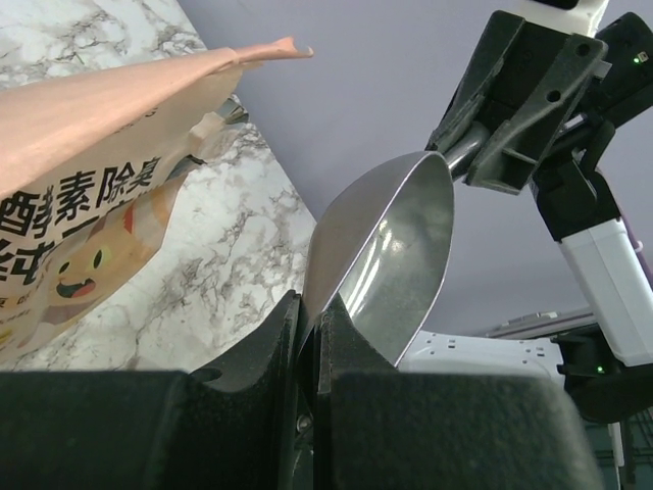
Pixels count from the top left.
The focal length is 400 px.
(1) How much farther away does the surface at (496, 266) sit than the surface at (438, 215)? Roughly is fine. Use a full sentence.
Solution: Measured from the camera, the surface at (496, 266) sits behind the surface at (438, 215) by 56 centimetres.
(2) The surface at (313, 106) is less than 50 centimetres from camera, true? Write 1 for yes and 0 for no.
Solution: 0
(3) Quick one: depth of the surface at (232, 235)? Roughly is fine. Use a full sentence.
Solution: Seen from the camera, the surface at (232, 235) lies at a depth of 56 centimetres.
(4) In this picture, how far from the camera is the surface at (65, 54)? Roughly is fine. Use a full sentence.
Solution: From where the picture was taken, the surface at (65, 54) is about 43 centimetres away.
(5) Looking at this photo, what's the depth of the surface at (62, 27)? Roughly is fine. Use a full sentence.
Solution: The distance from the camera to the surface at (62, 27) is 44 centimetres.
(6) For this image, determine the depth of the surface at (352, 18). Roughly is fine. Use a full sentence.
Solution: The estimated depth of the surface at (352, 18) from the camera is 62 centimetres.
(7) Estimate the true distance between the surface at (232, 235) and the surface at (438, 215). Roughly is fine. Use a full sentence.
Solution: The distance of the surface at (232, 235) from the surface at (438, 215) is about 40 centimetres.
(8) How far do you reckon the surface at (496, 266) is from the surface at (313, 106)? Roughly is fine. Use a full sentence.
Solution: Measured point to point, the surface at (496, 266) and the surface at (313, 106) are 45 centimetres apart.
